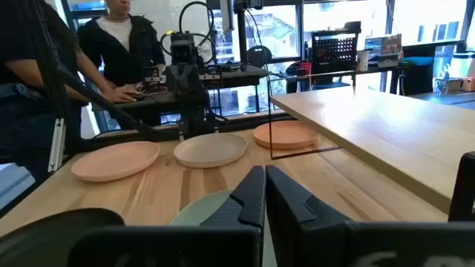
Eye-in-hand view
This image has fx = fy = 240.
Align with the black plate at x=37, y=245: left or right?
left
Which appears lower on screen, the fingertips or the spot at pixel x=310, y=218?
the spot at pixel x=310, y=218
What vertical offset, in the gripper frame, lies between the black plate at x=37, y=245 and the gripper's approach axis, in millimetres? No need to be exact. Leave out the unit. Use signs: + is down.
+213
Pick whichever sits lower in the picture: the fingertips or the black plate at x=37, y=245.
the black plate at x=37, y=245
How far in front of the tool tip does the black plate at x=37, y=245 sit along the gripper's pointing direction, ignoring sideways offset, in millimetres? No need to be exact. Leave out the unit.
166
